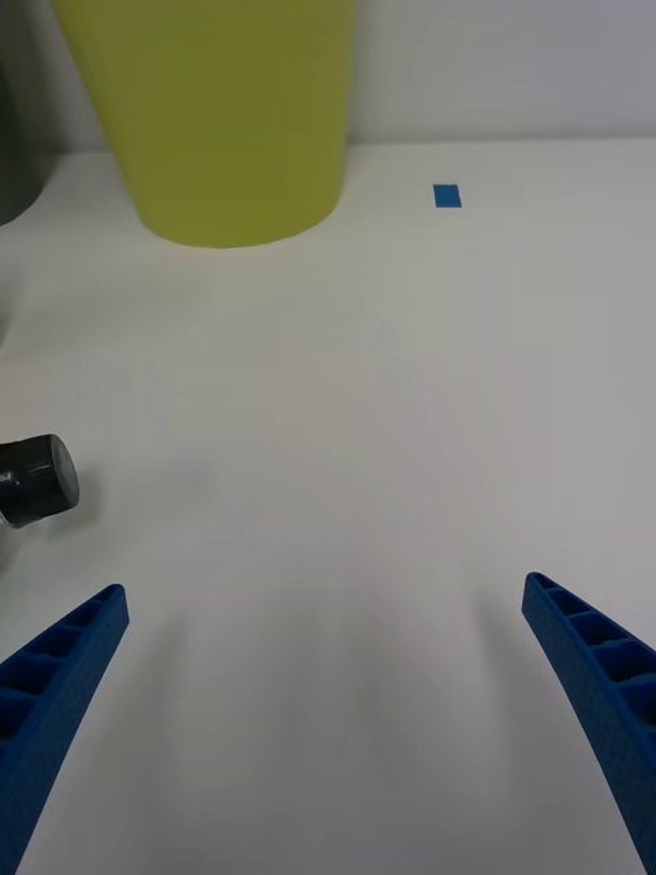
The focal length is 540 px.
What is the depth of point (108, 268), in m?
0.37
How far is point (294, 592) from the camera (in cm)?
20.7
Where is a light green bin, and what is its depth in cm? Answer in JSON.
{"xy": [217, 123], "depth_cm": 30.4}
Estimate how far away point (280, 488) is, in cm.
24.1
